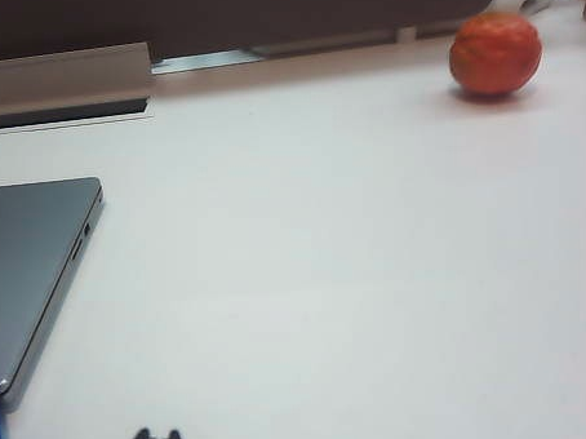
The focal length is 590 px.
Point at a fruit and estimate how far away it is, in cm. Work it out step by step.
Pixel: (496, 48)
Edges: (495, 12), (495, 94)
Size in pixels = 94 - 12 = 82 px
Physical size ≈ 7.2 cm
Depth = focal length * physical size / size in pixels = 590 * 7.2 / 82 = 51.8 cm
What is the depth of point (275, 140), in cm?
54.2
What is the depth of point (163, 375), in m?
0.307
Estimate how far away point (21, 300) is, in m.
0.350
